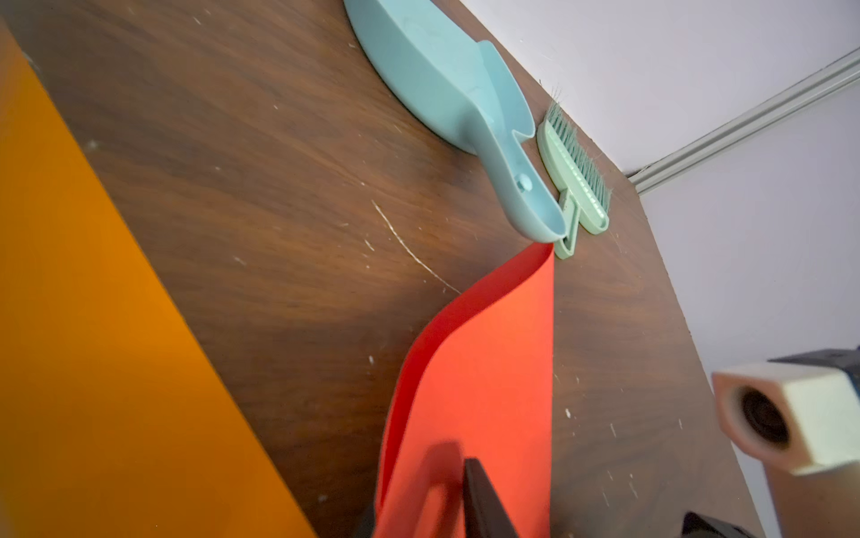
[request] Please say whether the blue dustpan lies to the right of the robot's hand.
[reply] yes
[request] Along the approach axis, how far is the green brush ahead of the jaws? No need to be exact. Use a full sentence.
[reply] The gripper's remaining advance to be level with the green brush is 25 cm.
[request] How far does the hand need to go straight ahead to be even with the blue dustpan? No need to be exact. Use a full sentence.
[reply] Depth-wise, along the approach, the blue dustpan lies in front of the fingers by 11 cm.
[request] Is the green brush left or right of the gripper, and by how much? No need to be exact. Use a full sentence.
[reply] With respect to the gripper tips, the lateral displacement of the green brush is 14 cm to the right.
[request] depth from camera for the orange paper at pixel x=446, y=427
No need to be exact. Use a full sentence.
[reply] The orange paper at pixel x=446, y=427 is at a depth of 9 cm.
